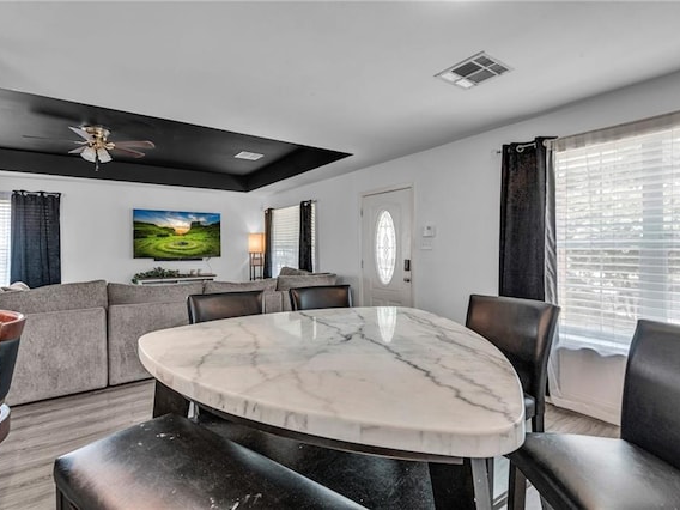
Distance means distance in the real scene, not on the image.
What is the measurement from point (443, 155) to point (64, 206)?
18.3ft

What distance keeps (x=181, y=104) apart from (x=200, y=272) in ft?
14.6

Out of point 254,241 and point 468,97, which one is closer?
point 468,97

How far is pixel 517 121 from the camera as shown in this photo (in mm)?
3221

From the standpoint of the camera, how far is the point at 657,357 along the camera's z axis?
1.22 meters

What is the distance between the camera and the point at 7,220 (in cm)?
514

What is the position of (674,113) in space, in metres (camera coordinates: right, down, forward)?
(2.09, -0.89, 2.39)

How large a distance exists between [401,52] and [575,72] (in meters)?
1.14

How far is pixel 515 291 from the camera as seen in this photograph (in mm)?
3129

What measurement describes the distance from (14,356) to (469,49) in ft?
8.43

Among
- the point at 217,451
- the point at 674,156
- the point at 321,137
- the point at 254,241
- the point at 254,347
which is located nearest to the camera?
the point at 217,451

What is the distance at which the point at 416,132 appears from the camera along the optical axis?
348cm

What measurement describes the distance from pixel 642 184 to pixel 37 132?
5692 millimetres

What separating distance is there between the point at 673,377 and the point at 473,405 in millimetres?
840

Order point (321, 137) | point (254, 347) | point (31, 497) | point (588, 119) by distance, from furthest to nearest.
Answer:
1. point (321, 137)
2. point (588, 119)
3. point (31, 497)
4. point (254, 347)

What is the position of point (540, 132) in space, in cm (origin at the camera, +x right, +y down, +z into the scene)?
(164, -101, 311)

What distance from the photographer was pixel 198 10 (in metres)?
1.66

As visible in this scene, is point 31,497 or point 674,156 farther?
point 674,156

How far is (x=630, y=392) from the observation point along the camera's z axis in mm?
1279

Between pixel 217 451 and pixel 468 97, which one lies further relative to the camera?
pixel 468 97

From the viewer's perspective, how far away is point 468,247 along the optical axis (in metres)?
3.65

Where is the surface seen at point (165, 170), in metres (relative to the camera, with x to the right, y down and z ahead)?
(-2.89, -1.40, 6.02)

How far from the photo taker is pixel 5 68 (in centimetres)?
213
